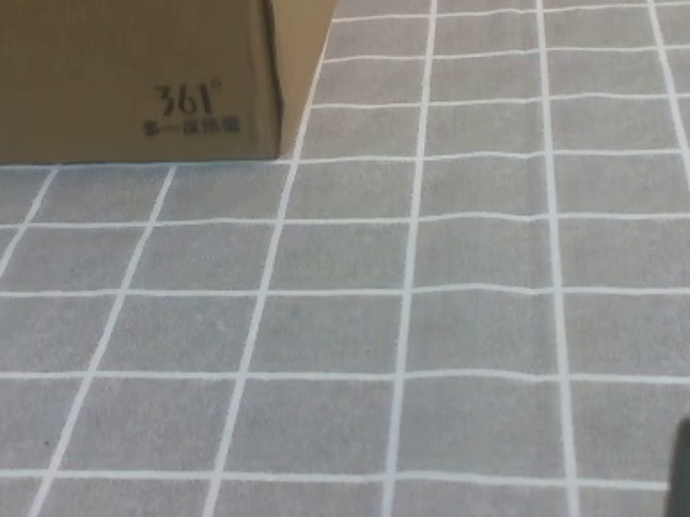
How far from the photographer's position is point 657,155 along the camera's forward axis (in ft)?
1.30

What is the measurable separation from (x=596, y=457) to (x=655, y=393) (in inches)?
1.20

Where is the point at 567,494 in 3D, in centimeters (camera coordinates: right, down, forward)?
(5.8, 6.2, 28.0)

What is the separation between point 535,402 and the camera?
307 mm

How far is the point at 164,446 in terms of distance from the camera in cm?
30.4

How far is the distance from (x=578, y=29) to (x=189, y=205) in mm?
196

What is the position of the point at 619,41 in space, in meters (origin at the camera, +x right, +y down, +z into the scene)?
(0.117, -0.092, 0.465)

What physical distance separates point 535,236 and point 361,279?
2.45 inches

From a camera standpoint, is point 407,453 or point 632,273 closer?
point 407,453

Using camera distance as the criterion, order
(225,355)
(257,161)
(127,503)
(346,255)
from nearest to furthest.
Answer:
(127,503)
(225,355)
(346,255)
(257,161)

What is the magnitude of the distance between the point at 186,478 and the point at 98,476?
2.5 centimetres

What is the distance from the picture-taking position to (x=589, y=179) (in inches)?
15.31

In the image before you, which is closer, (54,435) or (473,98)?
(54,435)

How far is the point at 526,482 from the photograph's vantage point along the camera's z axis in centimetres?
28.4

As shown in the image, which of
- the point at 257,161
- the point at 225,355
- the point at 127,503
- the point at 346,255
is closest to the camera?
the point at 127,503

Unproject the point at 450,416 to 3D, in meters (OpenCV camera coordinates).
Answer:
(0.030, 0.045, 0.305)

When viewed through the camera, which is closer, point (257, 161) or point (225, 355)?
point (225, 355)

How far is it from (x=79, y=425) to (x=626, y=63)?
27.1 centimetres

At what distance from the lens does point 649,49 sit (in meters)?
0.46

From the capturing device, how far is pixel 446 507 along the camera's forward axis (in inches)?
11.00

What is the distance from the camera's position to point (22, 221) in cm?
39.8

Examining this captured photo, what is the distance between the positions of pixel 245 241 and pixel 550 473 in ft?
0.47

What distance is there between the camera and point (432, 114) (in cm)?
43.1
